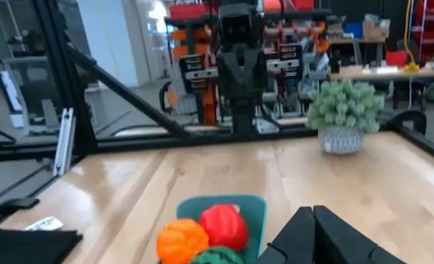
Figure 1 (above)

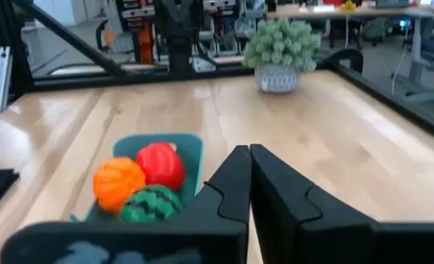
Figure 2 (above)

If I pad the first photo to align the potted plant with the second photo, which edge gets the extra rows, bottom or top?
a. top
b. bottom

b. bottom

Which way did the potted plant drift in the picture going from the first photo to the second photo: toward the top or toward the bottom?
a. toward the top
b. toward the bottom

a. toward the top

